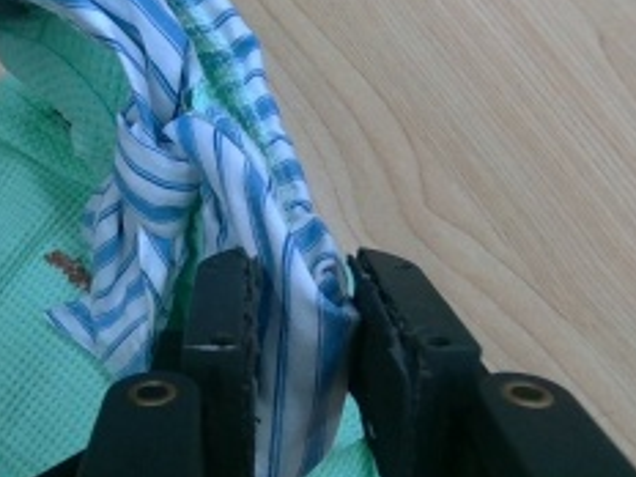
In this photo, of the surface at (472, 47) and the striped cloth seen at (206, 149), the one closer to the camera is the striped cloth seen at (206, 149).
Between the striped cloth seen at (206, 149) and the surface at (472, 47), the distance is eighteen centimetres.
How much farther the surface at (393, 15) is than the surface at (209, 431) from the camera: seventeen centimetres.
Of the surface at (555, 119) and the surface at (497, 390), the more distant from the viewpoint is the surface at (555, 119).
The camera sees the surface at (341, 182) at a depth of twenty-one centimetres.
